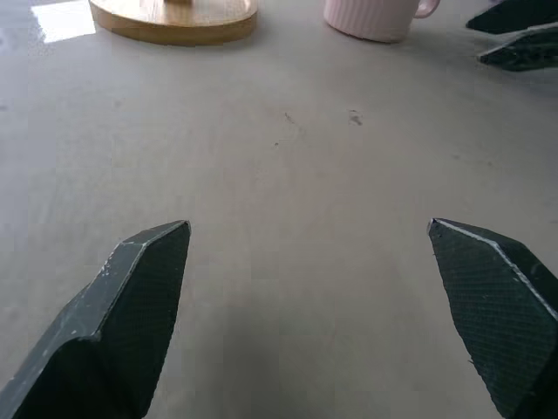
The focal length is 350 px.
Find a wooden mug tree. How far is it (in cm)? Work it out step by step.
Position in the image: (173, 18)
Edge pixels: (97, 22), (255, 22)
Size in the image = 255 − 97 = 158 px
True size ≈ 11.5 cm
Depth = focal length × true size ÷ size in the image = 350 × 11.5 ÷ 158 = 25.5 cm
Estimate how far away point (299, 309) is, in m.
0.112
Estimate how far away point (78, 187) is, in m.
0.135
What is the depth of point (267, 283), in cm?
11.7
